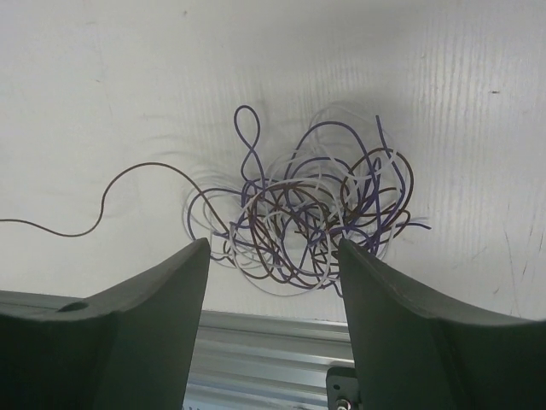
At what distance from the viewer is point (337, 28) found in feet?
0.742

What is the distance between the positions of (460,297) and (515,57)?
0.561 feet

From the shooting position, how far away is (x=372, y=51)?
0.737 feet

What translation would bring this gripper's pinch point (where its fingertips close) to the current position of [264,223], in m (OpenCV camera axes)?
(-0.011, -0.002, 0.130)

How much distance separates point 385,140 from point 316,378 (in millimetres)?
239

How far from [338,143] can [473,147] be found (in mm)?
90

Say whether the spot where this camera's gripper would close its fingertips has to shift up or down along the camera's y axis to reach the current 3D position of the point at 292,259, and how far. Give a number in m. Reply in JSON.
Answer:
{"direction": "down", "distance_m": 0.030}

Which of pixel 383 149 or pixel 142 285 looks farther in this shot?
pixel 383 149

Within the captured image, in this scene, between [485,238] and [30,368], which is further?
[485,238]

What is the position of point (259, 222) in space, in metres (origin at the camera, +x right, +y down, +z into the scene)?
(-0.016, 0.015, 0.279)

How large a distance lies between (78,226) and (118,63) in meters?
0.178

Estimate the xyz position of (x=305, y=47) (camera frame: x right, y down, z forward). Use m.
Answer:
(0.019, -0.111, 0.234)

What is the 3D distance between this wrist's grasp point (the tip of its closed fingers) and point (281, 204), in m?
0.120

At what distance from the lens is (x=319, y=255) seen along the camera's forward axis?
0.278 metres

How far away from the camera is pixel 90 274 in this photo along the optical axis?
369 millimetres

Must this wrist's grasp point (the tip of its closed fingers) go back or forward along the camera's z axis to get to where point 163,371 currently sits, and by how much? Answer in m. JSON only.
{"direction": "back", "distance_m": 0.060}

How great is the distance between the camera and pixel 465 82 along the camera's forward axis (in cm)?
21.6

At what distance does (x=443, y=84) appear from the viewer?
0.720 ft

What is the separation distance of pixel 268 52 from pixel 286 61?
0.015 meters

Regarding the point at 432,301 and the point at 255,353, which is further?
the point at 255,353

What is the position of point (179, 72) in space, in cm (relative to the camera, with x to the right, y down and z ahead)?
(-7.9, -10.5, 26.4)

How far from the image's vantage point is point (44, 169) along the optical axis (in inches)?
13.23

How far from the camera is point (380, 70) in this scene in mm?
227

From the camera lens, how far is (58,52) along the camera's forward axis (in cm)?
28.8

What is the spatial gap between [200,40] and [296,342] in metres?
0.278

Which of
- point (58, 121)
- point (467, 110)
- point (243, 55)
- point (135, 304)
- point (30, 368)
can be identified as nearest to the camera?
point (30, 368)

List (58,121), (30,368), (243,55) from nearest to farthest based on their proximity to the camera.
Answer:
(30,368) < (243,55) < (58,121)
